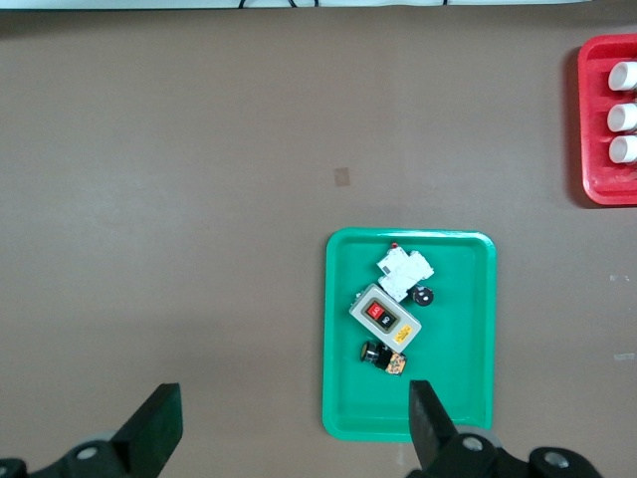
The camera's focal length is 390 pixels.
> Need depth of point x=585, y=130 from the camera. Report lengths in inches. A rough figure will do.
24 in
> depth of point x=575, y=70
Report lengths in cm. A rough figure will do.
62 cm
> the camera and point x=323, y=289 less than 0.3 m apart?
No
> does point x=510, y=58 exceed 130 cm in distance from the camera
No
